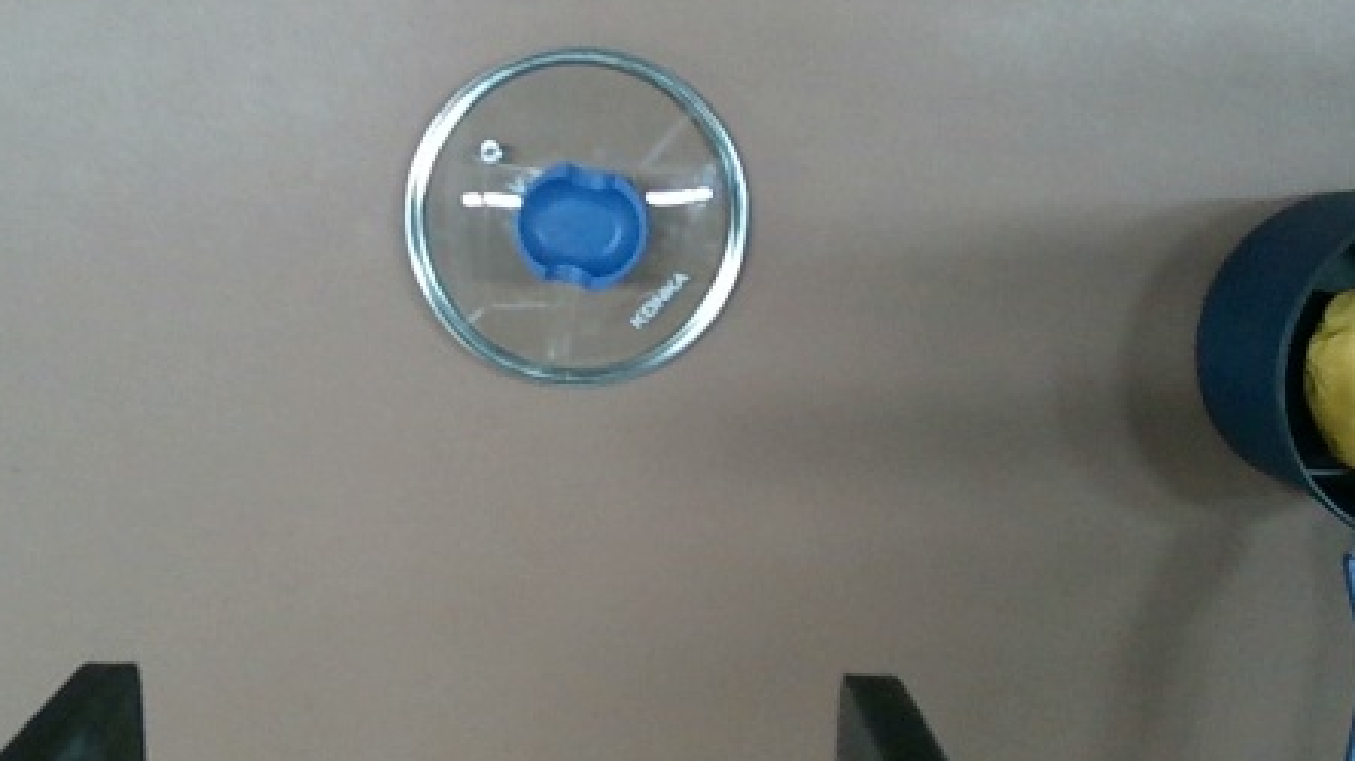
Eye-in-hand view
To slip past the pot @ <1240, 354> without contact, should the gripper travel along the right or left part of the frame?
Left.

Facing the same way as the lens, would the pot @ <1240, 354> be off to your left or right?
Right.

